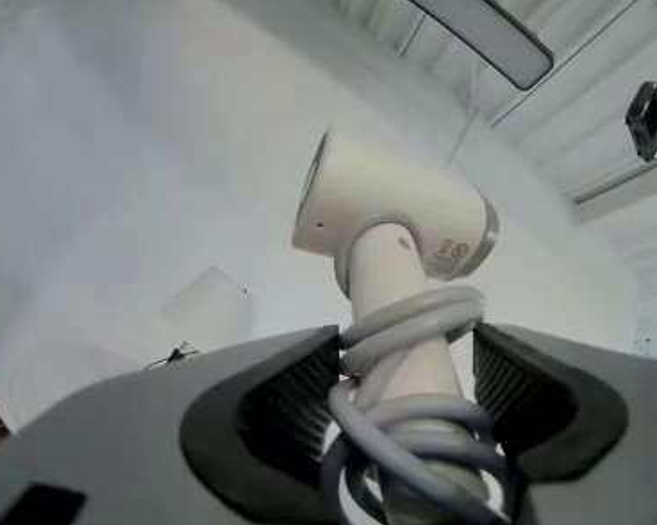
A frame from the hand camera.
From the lens, the spot at pixel (309, 304) is about 36.8 inches away.
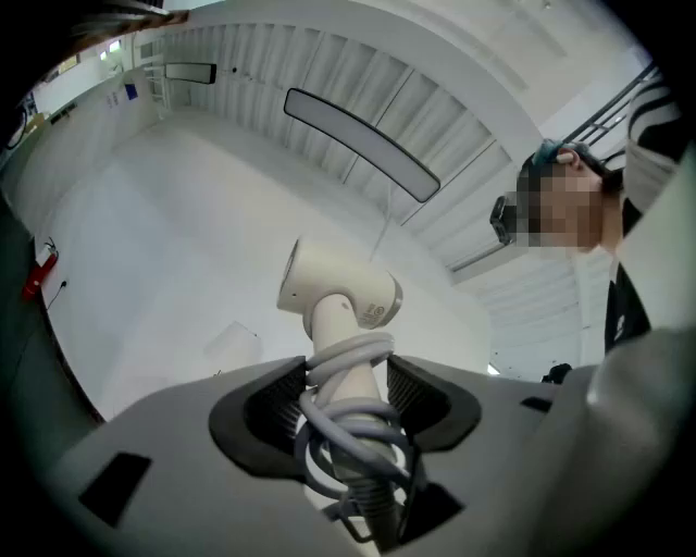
From the lens, the spot at pixel (240, 332) is about 28.5 inches away.
